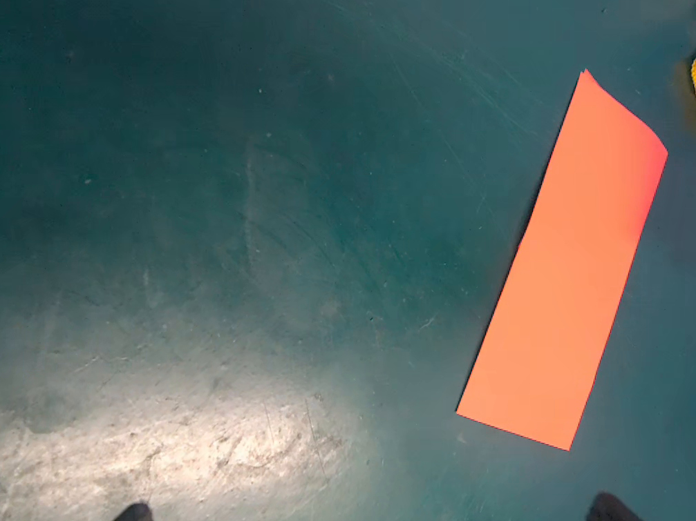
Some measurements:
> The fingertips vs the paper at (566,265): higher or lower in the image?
The fingertips are lower in the image.
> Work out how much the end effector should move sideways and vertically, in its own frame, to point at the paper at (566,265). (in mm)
The in-plane displacement from the gripper axis to the paper at (566,265) amounts to 126 millimetres right and 57 millimetres down.
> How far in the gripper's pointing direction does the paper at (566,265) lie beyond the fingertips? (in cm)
The approach depth from the fingertips to the paper at (566,265) is about 18.8 centimetres.
